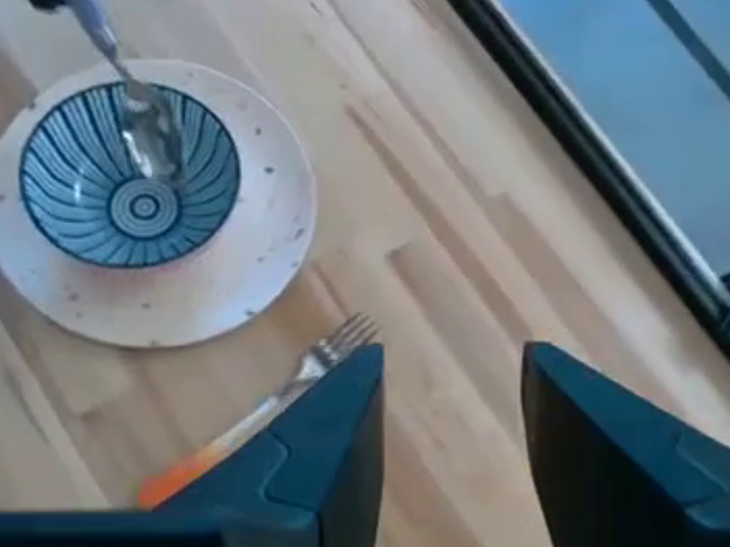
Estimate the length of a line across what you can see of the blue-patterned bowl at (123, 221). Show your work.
Physical size ≈ 12.2 cm
Edge pixels: (19, 175), (240, 175)
Apparent size = 240 − 19 = 221 px
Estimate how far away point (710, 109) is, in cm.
204.0
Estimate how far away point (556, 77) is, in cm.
56.1
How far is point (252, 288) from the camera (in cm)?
43.8
